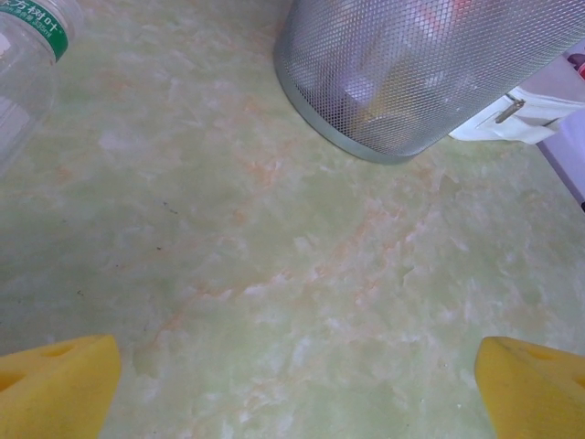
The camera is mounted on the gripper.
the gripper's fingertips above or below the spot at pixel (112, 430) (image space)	above
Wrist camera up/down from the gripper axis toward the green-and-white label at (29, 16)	up
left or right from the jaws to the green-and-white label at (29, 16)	left
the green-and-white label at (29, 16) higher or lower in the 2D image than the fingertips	higher
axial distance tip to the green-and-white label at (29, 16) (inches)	7.1
